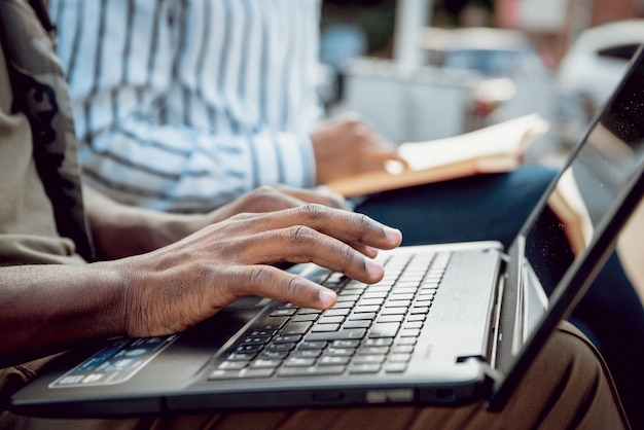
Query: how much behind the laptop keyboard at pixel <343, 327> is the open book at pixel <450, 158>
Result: Roughly 33.3 cm.
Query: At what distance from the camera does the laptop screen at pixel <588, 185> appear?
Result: Roughly 81.3 cm.
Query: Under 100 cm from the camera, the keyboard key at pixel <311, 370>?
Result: Yes.
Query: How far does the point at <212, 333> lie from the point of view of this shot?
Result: Roughly 72.7 cm.
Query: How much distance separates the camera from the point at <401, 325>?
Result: Roughly 70.9 cm.
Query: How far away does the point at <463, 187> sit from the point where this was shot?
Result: Roughly 104.9 cm.
